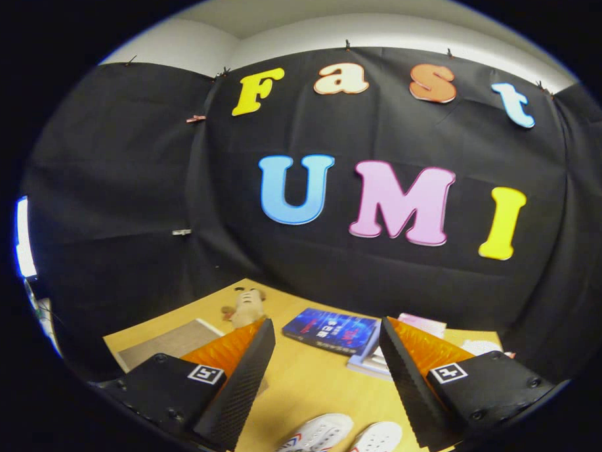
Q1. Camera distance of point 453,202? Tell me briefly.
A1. The depth is 0.609 m.

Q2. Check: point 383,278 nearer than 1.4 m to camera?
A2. yes

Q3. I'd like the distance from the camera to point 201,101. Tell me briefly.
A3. About 1.109 m.

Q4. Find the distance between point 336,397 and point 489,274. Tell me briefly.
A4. Approximately 0.717 m.

